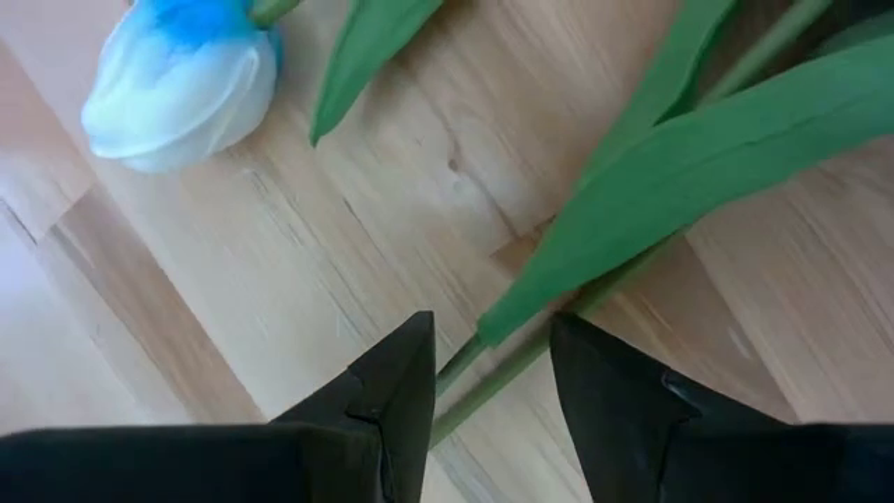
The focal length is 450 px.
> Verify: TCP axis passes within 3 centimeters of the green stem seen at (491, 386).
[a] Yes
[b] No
a
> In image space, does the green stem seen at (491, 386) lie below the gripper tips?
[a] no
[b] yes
b
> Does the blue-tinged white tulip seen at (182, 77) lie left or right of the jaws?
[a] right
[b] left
b
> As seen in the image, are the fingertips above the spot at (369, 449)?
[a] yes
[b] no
a
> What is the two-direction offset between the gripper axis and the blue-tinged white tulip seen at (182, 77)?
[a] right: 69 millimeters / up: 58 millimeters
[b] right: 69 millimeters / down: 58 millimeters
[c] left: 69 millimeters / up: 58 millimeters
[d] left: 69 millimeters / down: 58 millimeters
c
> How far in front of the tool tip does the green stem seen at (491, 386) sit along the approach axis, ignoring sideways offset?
7 millimeters
